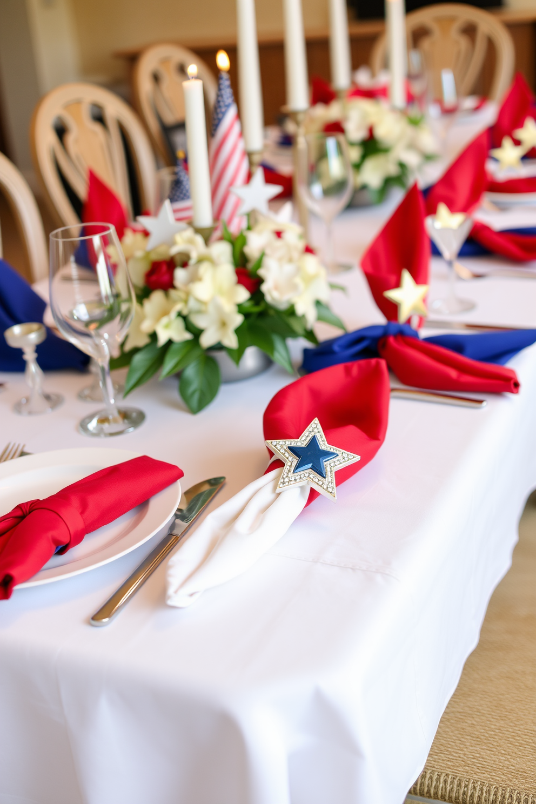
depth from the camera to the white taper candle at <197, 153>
Approx. 47.3 in.
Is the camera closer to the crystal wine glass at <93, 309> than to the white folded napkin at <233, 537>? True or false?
False.
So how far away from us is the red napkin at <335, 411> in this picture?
Approx. 43.3 in.
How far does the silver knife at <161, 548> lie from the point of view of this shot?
Approx. 38.1 in.
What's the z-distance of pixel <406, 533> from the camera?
Approx. 38.0 in.
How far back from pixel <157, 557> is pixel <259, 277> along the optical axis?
Approx. 10.0 in.
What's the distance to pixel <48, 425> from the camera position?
Approx. 47.4 in.
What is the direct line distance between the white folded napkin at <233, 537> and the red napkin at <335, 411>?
Approx. 8.4 in.
